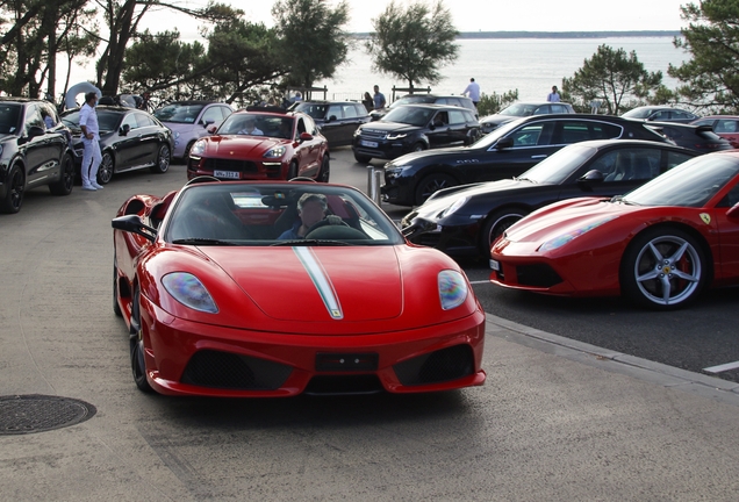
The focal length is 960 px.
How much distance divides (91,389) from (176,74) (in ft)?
136

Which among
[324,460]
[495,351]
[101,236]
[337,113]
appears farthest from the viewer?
[337,113]

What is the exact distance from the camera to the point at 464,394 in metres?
5.70

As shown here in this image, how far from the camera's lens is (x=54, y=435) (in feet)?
15.7

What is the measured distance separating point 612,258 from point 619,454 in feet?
12.5

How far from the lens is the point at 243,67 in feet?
154

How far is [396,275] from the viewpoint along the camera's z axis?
561 cm

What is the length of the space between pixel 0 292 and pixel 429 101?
26012mm

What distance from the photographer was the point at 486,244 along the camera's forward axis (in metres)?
10.9

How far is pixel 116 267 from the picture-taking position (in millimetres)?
7863

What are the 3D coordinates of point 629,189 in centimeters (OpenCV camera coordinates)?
(297, -70, 1101)

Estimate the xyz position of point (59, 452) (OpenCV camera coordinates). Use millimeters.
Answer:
(-1456, 948, 4520)

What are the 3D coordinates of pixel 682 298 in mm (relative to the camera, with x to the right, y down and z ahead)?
(2697, 405, 8281)

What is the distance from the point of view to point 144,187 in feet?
63.6

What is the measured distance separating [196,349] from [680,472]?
2421 mm

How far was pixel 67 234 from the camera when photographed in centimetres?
1304

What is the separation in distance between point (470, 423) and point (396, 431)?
0.43 metres

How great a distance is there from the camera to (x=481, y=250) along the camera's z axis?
10.9 meters

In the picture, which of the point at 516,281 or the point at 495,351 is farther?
the point at 516,281

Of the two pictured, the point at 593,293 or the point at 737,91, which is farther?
the point at 737,91

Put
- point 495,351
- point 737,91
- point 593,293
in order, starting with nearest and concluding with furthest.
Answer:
point 495,351 → point 593,293 → point 737,91

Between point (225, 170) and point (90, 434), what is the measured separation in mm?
12498

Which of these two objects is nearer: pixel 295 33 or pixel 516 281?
pixel 516 281
